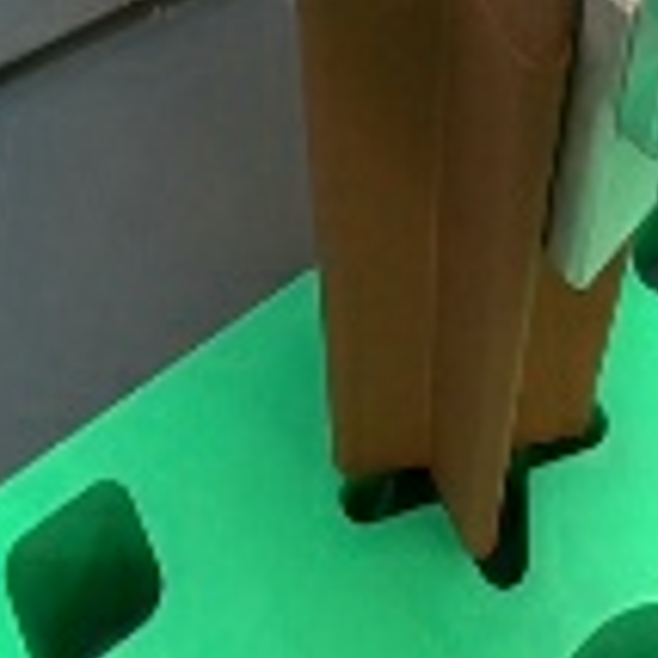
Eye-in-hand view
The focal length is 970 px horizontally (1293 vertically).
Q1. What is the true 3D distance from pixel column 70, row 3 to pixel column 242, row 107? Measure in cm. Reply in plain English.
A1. A straight line from pixel column 70, row 3 to pixel column 242, row 107 would be 6.6 cm long.

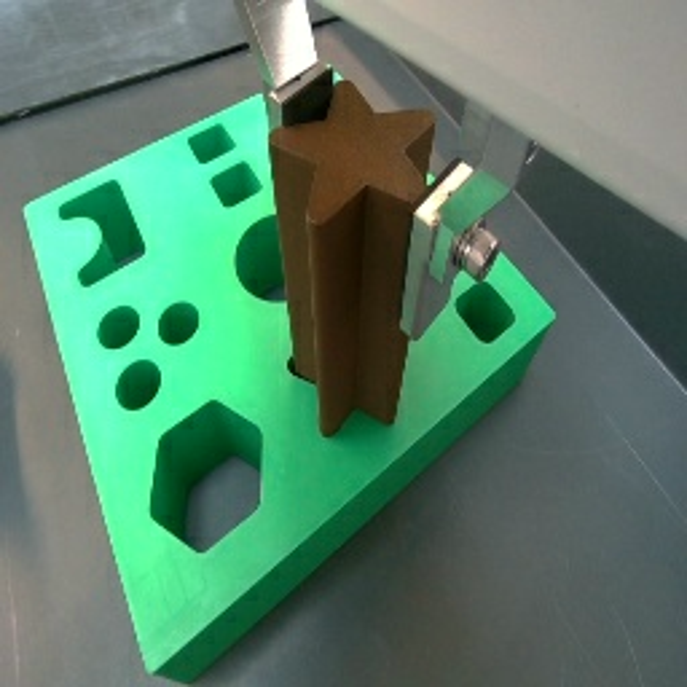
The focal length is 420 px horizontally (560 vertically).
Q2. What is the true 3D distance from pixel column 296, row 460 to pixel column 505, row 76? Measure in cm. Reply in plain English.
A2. A straight line from pixel column 296, row 460 to pixel column 505, row 76 would be 14.9 cm long.

